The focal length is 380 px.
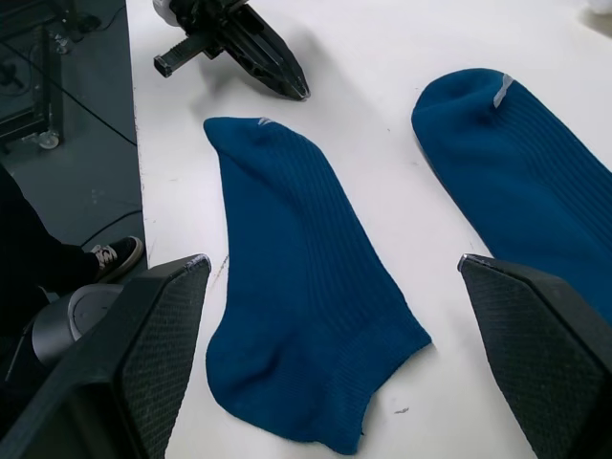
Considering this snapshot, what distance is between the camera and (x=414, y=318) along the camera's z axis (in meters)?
0.167

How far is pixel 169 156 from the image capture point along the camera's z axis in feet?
0.856

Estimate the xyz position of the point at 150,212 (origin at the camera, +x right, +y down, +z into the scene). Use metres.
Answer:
(-0.098, -0.010, 0.237)

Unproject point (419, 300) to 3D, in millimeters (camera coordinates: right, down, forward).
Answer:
(54, 34, 176)

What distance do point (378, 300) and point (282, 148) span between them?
0.110m

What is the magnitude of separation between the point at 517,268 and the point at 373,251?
0.349ft

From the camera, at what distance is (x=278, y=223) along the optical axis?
0.208 metres

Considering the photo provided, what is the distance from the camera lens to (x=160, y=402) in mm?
68

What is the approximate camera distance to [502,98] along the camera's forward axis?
21.8 cm

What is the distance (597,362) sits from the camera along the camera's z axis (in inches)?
2.24

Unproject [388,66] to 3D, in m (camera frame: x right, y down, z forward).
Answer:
(0.061, -0.118, 0.270)

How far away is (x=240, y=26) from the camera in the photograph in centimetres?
25.5

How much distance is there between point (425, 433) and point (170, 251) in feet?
0.524

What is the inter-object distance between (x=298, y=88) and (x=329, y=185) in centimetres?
8.8

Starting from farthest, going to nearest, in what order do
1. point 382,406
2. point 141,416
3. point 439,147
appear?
point 439,147
point 382,406
point 141,416

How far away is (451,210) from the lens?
7.91 inches

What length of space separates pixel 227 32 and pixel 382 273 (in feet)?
0.647

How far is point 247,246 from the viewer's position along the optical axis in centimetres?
20.6

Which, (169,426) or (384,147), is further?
(384,147)

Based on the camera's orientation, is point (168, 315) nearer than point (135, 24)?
Yes

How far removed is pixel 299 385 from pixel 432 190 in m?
0.125

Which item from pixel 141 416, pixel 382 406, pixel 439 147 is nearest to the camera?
pixel 141 416
